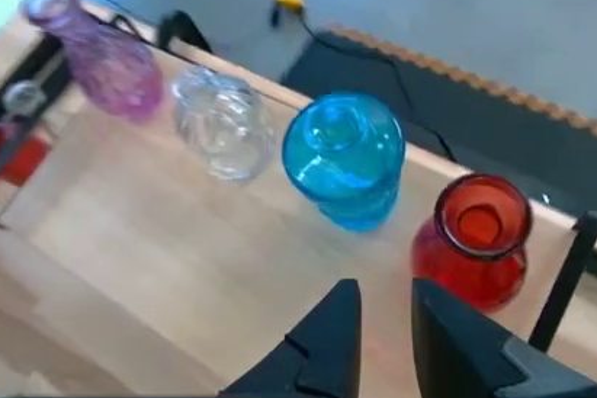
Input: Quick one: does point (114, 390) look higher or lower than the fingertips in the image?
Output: Lower
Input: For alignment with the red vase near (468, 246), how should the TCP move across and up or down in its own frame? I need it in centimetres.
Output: 4.6 centimetres right, 3.0 centimetres down
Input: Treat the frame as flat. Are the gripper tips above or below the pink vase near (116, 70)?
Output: Below
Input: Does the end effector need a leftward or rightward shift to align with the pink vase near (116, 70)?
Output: Left
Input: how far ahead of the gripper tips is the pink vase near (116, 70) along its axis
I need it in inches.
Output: 10.5 inches
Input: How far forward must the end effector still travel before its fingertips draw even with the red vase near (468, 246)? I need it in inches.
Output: 3.8 inches
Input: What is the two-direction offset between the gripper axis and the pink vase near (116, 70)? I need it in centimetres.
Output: 17.7 centimetres left, 3.5 centimetres up
